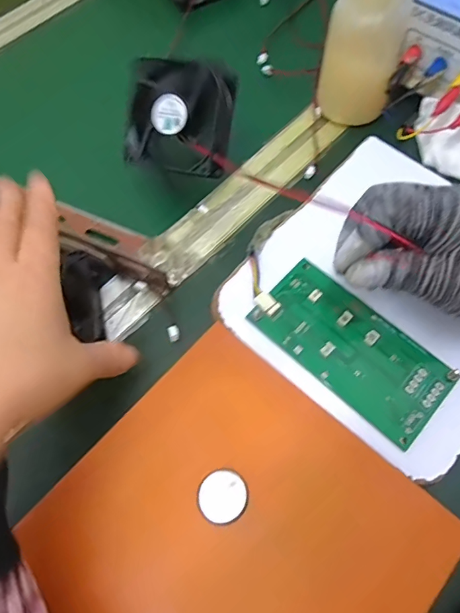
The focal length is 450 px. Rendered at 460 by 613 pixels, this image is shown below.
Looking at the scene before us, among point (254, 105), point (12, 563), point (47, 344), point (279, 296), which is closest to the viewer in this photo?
point (12, 563)

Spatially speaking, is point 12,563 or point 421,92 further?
point 421,92

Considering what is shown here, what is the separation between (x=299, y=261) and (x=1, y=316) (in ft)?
0.656

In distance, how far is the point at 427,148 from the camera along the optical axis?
380 millimetres

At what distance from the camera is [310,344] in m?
0.309

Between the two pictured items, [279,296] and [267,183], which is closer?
[279,296]

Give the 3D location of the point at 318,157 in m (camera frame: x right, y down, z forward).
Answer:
(0.079, -0.132, 0.398)

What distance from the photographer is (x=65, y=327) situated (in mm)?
250

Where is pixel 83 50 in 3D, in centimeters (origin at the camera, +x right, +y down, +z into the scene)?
(-16.7, -29.3, 52.9)

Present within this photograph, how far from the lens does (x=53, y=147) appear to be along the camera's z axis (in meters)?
0.545

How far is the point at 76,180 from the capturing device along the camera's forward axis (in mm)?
559

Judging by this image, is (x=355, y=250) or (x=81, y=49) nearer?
(x=355, y=250)

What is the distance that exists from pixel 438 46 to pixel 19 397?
406mm

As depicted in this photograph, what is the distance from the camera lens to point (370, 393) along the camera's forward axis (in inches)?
11.57

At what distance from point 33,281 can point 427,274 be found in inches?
8.60

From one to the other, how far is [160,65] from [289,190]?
0.461ft

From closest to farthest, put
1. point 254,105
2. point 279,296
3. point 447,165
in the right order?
point 279,296
point 447,165
point 254,105

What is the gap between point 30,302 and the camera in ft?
0.772

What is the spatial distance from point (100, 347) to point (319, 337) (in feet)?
0.469

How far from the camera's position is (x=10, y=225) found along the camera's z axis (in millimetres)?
276

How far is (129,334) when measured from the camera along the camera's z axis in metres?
0.342

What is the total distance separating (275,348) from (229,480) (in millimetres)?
90

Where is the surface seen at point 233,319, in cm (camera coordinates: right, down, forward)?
(0.3, 0.9, 32.1)
